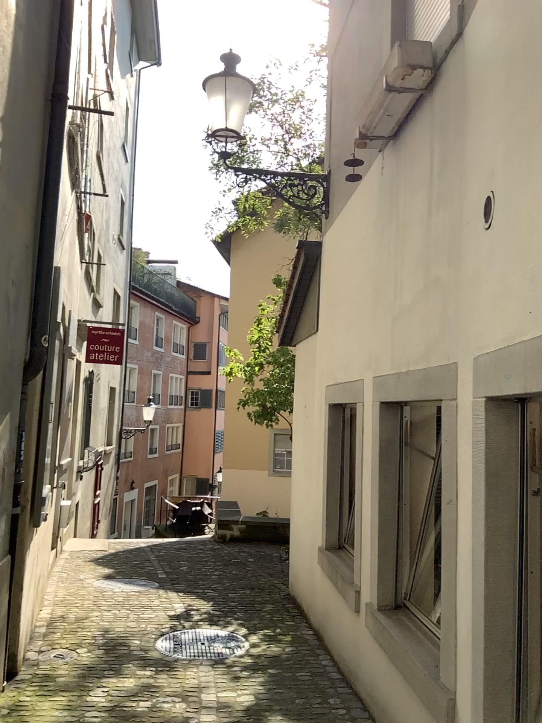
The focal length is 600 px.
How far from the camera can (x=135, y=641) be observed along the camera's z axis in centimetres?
452

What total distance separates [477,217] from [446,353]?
60 centimetres

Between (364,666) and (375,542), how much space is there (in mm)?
692

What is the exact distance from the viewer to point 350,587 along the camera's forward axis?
13.2ft

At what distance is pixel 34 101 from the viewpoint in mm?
3344

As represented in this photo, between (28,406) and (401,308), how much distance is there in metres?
2.32

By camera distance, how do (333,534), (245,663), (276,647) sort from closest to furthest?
(245,663) → (276,647) → (333,534)

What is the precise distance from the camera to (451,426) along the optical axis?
246 cm

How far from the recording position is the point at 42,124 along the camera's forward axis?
11.5ft

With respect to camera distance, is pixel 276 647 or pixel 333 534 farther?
pixel 333 534

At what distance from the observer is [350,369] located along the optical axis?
4.20m

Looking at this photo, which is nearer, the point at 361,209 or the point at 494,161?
the point at 494,161

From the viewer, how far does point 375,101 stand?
3156 millimetres

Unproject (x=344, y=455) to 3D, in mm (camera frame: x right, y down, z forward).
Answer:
(586, 773, 4887)

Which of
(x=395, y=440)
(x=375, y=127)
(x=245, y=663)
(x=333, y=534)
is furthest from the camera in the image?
(x=333, y=534)

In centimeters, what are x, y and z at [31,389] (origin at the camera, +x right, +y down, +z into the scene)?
(-150, 19, 374)

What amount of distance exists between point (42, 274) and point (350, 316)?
6.81ft

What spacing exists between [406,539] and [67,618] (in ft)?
9.88

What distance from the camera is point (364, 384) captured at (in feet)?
12.5

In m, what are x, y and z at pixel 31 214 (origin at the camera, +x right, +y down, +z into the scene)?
(-1.38, -0.83, 3.45)

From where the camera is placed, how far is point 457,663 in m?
2.19

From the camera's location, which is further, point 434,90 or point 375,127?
point 375,127

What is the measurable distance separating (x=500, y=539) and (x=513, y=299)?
2.70 ft
